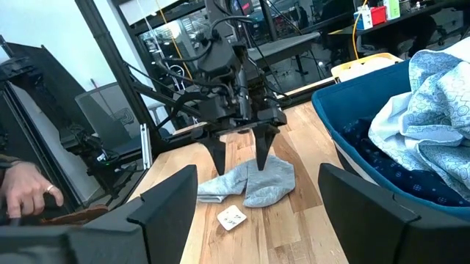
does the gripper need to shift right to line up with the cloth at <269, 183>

yes

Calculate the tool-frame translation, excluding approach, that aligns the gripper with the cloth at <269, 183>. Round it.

Shift 4 centimetres to the right and 16 centimetres down.

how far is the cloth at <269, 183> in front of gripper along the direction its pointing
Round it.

About 24 centimetres along the axis.

